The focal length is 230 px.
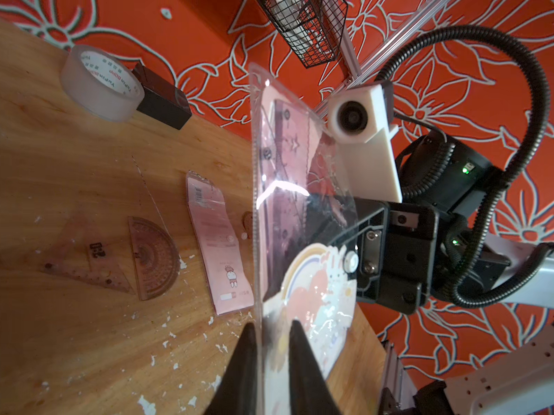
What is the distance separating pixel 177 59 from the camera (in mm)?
490

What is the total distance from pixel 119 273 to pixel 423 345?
31.99 inches

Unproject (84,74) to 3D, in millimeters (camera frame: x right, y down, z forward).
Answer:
(-259, -167, 300)

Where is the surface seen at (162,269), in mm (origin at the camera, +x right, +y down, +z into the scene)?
(-140, 71, 283)

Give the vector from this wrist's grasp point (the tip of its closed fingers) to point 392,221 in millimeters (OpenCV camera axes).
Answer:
(88, -38, 79)

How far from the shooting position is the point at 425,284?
0.166m

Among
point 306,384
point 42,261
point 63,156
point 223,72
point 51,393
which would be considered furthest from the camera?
point 223,72

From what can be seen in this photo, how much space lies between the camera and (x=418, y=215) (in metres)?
0.169

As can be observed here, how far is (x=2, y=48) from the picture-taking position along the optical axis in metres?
0.273

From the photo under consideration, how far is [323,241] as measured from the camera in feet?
0.402

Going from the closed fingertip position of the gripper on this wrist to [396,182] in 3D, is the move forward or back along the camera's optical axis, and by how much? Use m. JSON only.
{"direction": "forward", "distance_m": 0.074}

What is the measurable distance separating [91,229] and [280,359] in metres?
0.256

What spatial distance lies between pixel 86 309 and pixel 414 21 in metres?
1.042

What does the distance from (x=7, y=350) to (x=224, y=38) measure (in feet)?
1.874

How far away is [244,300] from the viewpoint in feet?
1.165

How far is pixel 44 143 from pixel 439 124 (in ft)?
2.957

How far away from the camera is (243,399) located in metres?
0.062

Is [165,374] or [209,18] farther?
[209,18]

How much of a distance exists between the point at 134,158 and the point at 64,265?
0.179m

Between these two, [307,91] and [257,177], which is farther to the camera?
[307,91]

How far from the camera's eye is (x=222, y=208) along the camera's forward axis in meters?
0.435

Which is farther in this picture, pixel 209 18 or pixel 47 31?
pixel 209 18

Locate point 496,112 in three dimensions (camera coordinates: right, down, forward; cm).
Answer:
(59.8, -24.4, 64.5)

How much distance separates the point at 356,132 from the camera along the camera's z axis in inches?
6.26

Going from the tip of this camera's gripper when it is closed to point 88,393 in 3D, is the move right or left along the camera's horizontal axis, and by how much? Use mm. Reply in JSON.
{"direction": "left", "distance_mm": 143}

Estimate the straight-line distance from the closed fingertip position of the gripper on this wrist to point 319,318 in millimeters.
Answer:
32

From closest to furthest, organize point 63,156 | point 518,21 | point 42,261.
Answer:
1. point 42,261
2. point 63,156
3. point 518,21
